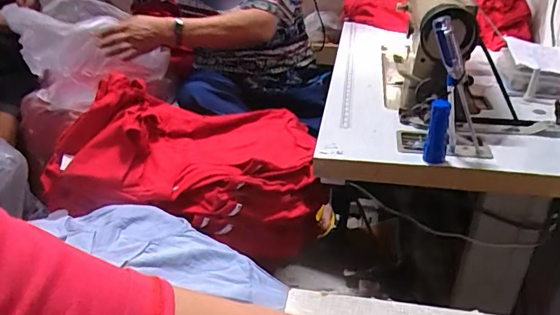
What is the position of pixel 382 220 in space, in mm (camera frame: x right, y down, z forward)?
(354, 215, 1572)

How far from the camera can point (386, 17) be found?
4.505 feet

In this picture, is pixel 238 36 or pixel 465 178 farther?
pixel 238 36

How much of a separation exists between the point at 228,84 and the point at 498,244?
786mm

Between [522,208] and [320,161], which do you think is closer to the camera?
[320,161]

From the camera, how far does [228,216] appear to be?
32.22 inches

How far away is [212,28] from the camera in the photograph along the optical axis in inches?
42.22

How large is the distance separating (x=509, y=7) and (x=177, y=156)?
3.418 feet

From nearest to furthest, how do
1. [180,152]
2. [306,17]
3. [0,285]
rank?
[0,285] → [180,152] → [306,17]

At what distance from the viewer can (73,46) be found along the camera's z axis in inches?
44.09

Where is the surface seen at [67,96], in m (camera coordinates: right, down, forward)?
(-0.601, -0.173, 1.291)

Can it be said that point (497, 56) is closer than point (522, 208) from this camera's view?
No

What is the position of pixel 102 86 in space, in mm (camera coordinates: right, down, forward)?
(-370, -148, 954)

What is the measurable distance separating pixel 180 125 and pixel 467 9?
62.1 centimetres

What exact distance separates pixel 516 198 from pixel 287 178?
0.42m

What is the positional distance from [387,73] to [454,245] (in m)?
0.66

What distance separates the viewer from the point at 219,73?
1.29m

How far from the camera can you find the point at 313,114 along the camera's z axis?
1332 millimetres

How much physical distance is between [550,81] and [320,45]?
826mm

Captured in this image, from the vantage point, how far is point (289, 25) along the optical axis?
127.5 centimetres

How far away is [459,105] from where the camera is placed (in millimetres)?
865

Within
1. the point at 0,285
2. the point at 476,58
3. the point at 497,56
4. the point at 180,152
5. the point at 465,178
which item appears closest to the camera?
the point at 0,285

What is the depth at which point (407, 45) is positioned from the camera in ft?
4.08
